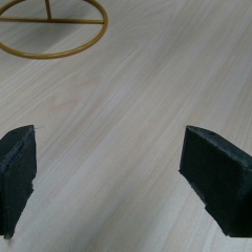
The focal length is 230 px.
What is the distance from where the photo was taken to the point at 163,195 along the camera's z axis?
185 mm

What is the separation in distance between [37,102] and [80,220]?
124 millimetres

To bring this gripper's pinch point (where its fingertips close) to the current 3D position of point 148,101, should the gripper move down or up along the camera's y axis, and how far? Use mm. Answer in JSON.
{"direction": "up", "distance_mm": 33}

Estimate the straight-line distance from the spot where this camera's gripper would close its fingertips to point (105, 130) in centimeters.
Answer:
10.0

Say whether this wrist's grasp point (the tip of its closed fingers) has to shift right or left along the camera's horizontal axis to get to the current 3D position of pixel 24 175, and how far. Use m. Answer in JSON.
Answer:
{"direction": "left", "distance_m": 0.028}

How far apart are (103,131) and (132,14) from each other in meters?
0.21

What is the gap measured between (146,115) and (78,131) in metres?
0.07

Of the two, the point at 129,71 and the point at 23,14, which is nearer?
the point at 129,71

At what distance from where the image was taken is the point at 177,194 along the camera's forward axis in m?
0.19

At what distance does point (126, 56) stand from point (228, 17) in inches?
6.90

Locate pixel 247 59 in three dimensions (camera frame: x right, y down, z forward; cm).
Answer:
(14.2, -7.9, 29.5)

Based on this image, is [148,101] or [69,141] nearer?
[69,141]

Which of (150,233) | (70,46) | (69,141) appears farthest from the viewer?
(70,46)

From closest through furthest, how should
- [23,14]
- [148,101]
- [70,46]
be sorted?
[148,101], [70,46], [23,14]

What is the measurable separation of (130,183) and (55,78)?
141mm

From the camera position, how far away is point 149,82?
25.5cm

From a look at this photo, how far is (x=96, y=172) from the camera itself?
7.40 inches

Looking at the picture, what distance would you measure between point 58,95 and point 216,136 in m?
0.17

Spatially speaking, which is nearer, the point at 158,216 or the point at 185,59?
the point at 158,216

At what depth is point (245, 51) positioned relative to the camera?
11.94 inches

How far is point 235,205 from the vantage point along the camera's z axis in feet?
0.26

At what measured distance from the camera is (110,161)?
7.72 inches

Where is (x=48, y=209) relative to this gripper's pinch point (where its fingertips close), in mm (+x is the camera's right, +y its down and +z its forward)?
(-50, 56, 52)

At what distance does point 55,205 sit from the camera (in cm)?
16.8

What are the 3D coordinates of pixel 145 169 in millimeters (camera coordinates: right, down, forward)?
(15, 36, 196)

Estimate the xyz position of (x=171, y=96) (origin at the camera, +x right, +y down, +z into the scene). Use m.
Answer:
(0.046, -0.030, 0.247)

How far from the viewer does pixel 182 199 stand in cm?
18.6
